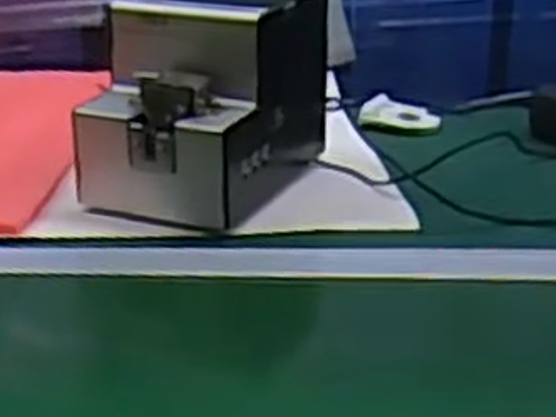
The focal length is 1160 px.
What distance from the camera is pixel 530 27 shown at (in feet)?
3.976

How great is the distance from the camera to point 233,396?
4.362 ft

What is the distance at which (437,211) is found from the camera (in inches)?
34.12

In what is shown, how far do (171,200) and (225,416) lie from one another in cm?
56.4

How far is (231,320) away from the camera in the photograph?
132.4cm

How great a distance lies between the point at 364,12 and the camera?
120.7 centimetres

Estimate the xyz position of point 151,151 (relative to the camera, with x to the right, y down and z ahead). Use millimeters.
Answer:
(-89, -40, 816)

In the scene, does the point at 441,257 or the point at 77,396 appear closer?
the point at 441,257

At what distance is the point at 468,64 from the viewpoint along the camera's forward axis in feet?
3.987

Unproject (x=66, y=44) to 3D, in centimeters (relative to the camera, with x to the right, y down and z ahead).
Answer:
(-22.2, -17.2, 120.9)

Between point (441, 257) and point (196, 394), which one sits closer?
point (441, 257)

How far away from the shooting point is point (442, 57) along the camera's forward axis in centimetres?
121.7

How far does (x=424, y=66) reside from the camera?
1220 mm

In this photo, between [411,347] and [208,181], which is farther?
[411,347]

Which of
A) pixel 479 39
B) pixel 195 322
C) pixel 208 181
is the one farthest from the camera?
pixel 195 322

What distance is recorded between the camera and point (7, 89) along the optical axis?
111.4cm

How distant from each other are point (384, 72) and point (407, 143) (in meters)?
0.174

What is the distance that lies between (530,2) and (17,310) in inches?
25.87

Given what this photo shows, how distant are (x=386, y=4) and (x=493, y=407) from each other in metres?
0.442

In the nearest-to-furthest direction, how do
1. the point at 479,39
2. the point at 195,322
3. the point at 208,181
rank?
the point at 208,181 < the point at 479,39 < the point at 195,322

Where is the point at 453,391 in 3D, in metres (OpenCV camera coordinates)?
(0.189, 0.198, 1.276)

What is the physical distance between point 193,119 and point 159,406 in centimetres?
61.6

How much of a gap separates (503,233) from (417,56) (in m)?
0.413
